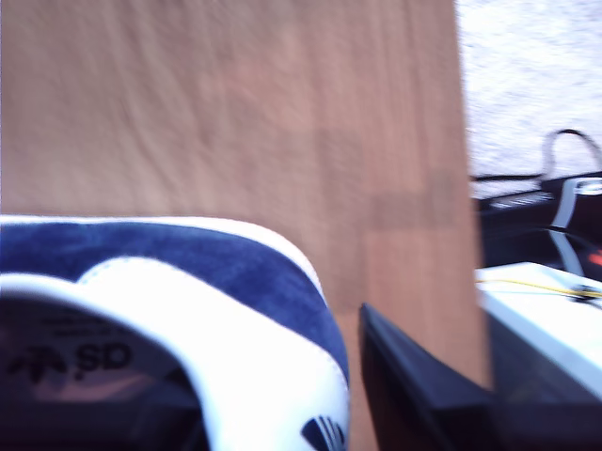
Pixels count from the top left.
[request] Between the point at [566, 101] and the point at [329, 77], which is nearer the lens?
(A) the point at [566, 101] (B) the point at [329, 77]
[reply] (B) the point at [329, 77]
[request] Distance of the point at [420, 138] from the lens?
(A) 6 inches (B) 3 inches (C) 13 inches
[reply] (A) 6 inches
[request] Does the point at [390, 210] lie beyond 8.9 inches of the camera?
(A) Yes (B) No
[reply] (B) No
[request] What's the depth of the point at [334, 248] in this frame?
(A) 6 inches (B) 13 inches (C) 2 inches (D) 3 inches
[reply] (A) 6 inches
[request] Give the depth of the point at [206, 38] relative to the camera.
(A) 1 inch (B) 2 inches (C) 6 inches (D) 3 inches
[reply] (C) 6 inches
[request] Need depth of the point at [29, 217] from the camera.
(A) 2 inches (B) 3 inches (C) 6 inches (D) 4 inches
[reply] (C) 6 inches
